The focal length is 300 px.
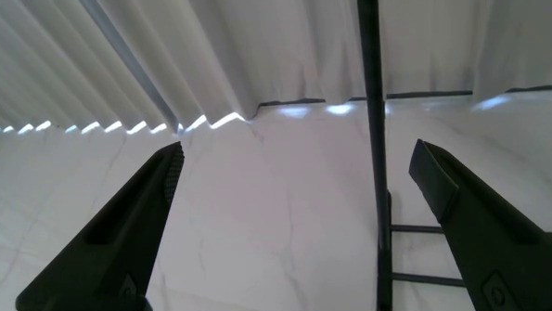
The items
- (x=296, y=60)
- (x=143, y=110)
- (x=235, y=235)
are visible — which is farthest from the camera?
(x=143, y=110)

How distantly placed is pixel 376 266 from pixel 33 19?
65.27 inches

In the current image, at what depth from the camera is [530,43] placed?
97.7cm

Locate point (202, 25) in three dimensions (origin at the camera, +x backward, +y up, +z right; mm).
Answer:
(-1112, 478, -269)

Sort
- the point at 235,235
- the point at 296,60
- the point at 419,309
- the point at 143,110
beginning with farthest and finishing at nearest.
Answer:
the point at 143,110, the point at 296,60, the point at 235,235, the point at 419,309

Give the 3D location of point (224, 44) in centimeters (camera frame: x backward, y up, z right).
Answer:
(-120.4, 44.3, -20.3)

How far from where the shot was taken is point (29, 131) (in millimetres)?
2020

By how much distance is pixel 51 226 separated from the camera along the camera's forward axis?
4.288 feet

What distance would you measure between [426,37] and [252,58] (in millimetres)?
664

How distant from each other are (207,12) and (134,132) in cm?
83.8

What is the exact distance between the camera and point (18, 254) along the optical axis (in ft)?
4.105

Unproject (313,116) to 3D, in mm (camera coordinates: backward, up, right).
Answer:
(-1303, 167, 159)

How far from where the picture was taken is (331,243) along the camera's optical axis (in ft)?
2.911

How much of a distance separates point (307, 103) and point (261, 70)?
251mm

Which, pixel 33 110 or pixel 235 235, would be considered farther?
pixel 33 110

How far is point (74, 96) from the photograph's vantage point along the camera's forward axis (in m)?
1.630

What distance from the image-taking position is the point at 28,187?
157.5cm

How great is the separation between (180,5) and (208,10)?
0.099 meters

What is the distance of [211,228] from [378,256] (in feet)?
1.823

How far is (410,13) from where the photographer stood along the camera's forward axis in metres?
1.029

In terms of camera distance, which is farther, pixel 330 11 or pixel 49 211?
pixel 49 211

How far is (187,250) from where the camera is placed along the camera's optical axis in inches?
39.87
